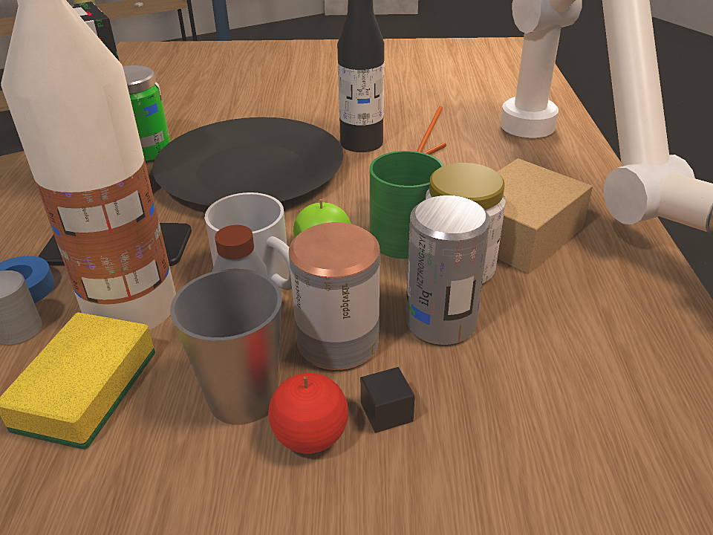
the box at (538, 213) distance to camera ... 66.1 cm.
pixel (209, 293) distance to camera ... 51.5 cm.
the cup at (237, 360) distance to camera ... 46.6 cm.
